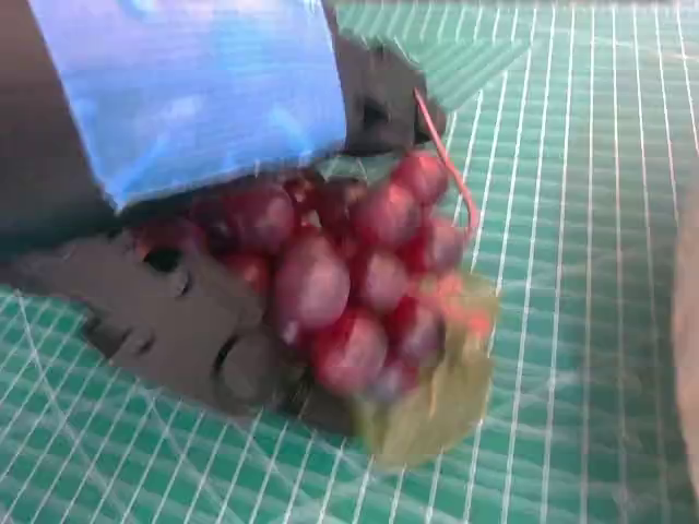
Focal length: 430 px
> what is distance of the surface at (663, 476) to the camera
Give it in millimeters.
About 108 millimeters from the camera.
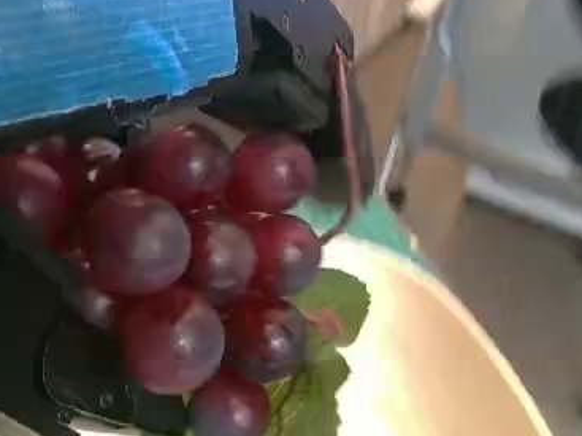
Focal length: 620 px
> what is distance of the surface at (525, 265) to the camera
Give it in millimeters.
About 1687 millimeters from the camera.
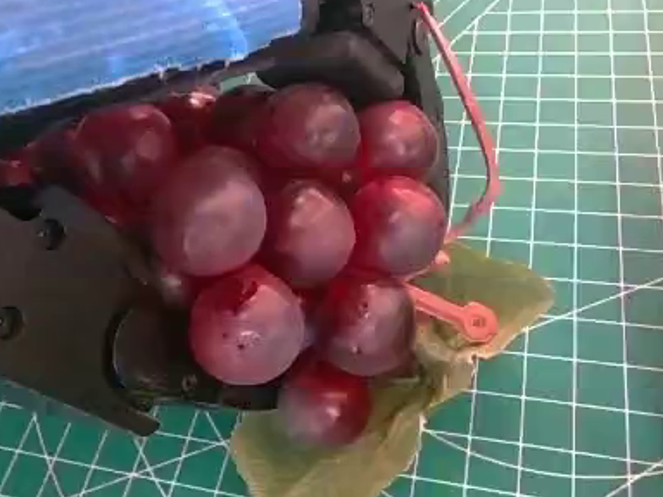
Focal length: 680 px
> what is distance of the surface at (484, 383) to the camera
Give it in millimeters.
About 140 millimeters from the camera.
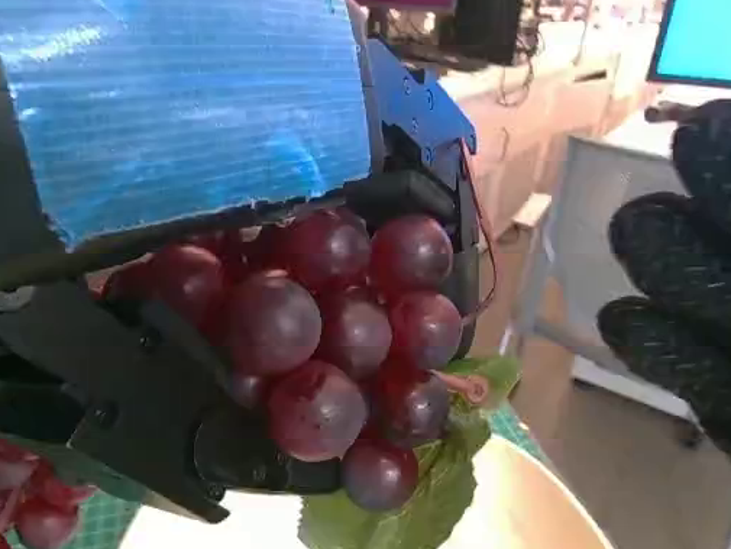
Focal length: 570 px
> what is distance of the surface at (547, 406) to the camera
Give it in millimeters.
About 1712 millimeters from the camera.
